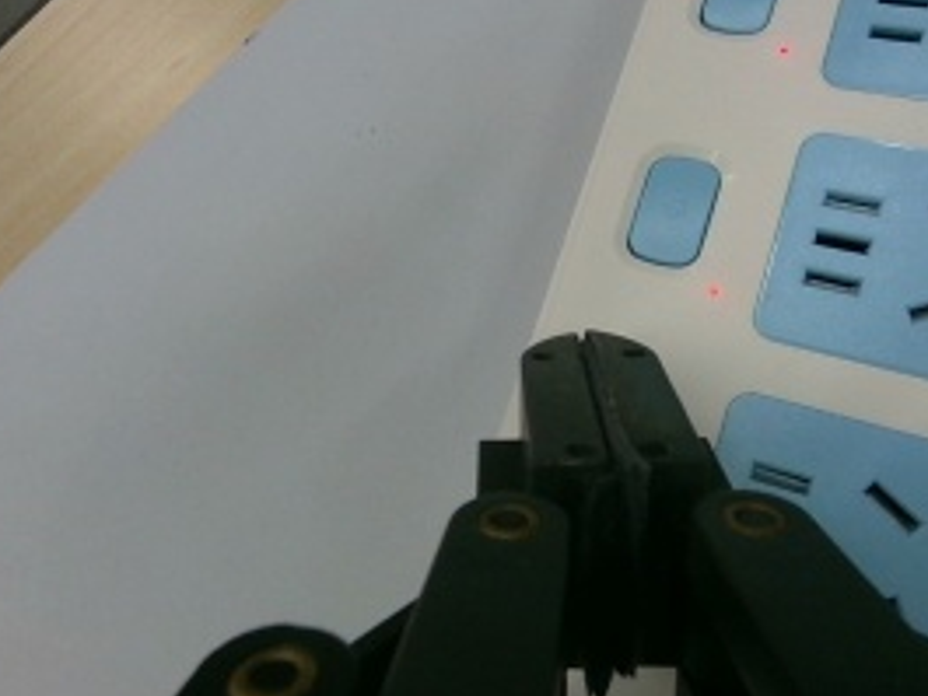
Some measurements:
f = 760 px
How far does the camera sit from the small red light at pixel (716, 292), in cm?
11.3 cm
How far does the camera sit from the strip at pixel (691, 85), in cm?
12.3 cm
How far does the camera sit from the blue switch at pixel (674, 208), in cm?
11.8 cm
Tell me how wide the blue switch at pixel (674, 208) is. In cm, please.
1.1 cm
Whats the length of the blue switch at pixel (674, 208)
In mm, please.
18 mm
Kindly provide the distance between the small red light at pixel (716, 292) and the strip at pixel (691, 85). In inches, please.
1.4 in
